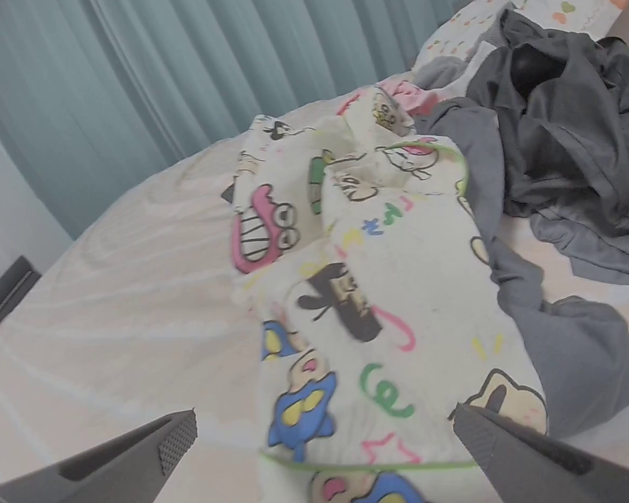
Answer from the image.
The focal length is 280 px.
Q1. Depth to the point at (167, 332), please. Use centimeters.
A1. 23.6

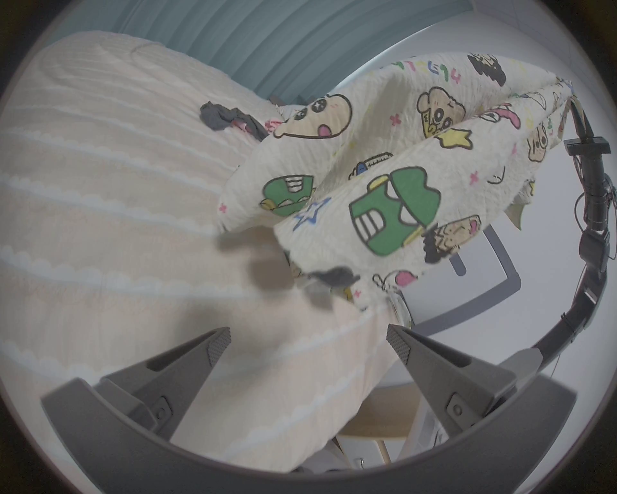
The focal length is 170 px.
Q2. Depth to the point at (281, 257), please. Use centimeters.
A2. 25.8

